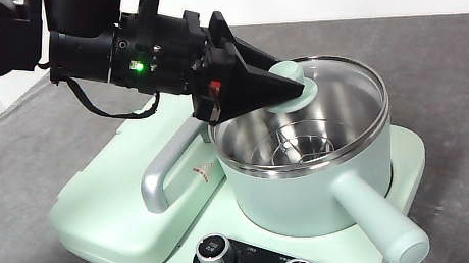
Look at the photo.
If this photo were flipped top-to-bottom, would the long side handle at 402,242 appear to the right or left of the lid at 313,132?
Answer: right
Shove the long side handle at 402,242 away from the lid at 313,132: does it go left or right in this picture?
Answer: right
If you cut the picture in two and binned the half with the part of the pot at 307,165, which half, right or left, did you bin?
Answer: right
